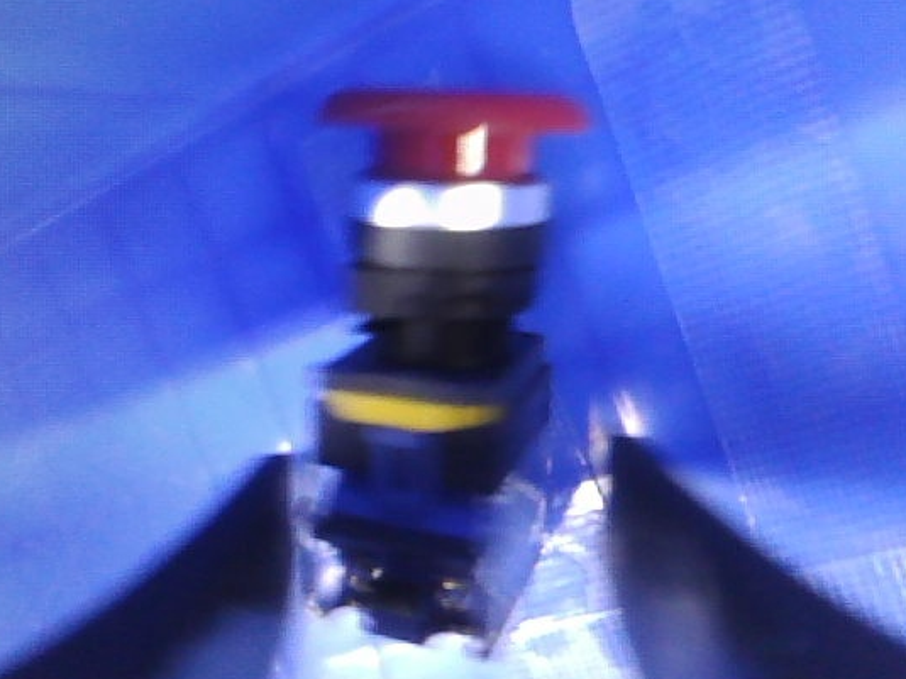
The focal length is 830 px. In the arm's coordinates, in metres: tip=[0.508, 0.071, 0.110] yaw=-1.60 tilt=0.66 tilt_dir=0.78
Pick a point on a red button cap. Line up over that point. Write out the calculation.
Red button cap: pixel (447, 136)
Spot straight below the gripper: (454, 507)
Gap right in the picture: about 0.005 m
Gap up in the picture: about 0.050 m
Picture right, in the arm's axes = (cos(yaw), sin(yaw)) = (cos(-1.60), sin(-1.60)) = (-0.029, -1.000)
Picture up, in the arm's axes = (-sin(yaw), cos(yaw)) = (1.000, -0.029)
Move = gap right * picture right + gap up * picture up = 0.005 * (-0.029, -1.000) + 0.050 * (1.000, -0.029) = (0.050, -0.006) m
New position = tip + move = (0.508, 0.071) + (0.050, -0.006) = (0.558, 0.065) m
Length of the move = sqrt(0.050^2 + (-0.006)^2) = 0.050 m
Lined up already (within 0.02 m)? 0.050 >= 0.02, so no
